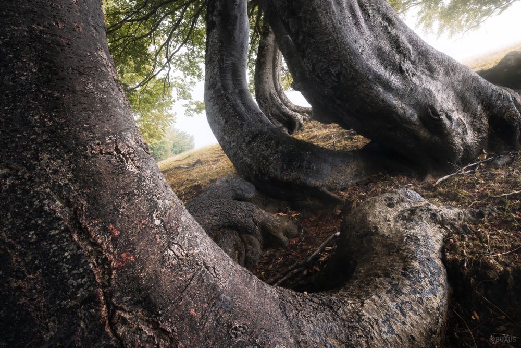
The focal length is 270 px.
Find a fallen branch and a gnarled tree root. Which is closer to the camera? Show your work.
Fallen branch: at (300, 264), depth ≈ 172.5 cm
Gnarled tree root: at (239, 220), depth ≈ 193.6 cm
Compare the depths: 172.5 < 193.6
Answer: fallen branch
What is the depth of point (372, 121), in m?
2.001
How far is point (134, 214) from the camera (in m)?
1.075
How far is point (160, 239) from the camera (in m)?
1.086
